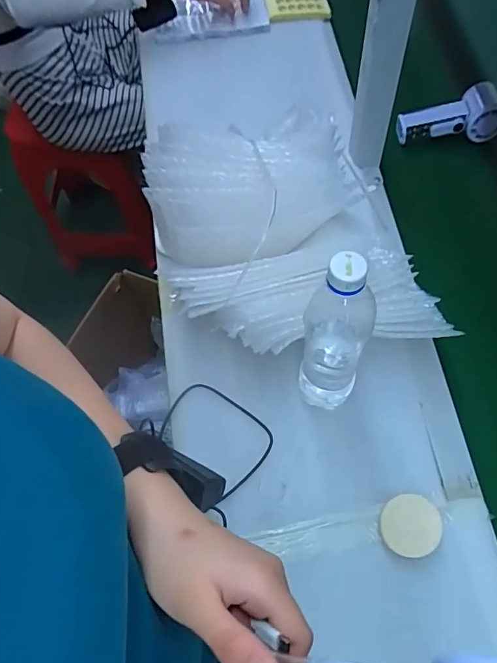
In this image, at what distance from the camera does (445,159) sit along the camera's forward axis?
0.78m

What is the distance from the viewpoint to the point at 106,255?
1793mm

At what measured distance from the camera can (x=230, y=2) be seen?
904 mm

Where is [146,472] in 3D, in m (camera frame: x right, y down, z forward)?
(-0.061, 0.087, 0.275)

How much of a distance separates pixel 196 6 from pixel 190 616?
98.3 cm

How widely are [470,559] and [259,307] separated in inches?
13.56

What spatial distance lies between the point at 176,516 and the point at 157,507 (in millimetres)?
12

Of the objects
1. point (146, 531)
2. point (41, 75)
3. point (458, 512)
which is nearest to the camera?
point (146, 531)

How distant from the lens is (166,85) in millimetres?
977

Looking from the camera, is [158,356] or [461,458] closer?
[461,458]

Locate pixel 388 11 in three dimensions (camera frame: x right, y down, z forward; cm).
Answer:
(15.9, -34.5, 57.3)

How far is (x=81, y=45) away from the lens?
1223mm

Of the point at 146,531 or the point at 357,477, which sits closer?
the point at 146,531

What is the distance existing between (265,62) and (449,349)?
0.61 m

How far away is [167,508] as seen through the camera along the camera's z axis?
0.26 meters

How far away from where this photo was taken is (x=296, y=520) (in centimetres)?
48.0

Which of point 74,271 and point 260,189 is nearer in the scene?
point 260,189

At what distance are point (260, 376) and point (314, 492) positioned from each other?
0.510 feet

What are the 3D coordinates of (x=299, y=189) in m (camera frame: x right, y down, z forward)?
(0.061, -0.155, 0.566)

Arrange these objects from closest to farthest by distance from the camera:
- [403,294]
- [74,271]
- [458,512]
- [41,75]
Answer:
[458,512], [403,294], [41,75], [74,271]

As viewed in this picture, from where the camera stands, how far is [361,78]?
71.4 cm

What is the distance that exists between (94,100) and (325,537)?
3.770 ft

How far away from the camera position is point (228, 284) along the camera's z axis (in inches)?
20.78
